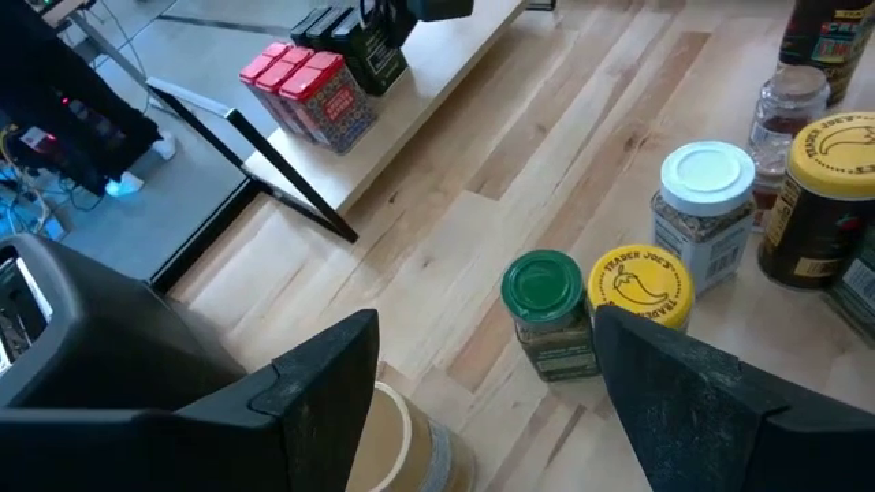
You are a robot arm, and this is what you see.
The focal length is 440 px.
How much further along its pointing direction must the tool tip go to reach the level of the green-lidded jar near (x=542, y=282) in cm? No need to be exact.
~12 centimeters
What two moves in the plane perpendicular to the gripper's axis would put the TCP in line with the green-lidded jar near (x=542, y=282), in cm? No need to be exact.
right: 4 centimeters / down: 4 centimeters
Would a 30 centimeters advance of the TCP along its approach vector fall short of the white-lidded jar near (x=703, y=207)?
no
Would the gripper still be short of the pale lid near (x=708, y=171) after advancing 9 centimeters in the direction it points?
yes
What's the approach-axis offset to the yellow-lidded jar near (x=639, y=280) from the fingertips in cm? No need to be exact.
~10 centimeters
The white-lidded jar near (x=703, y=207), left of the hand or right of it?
right
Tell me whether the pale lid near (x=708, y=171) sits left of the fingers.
no
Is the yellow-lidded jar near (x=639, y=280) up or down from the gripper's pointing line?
down
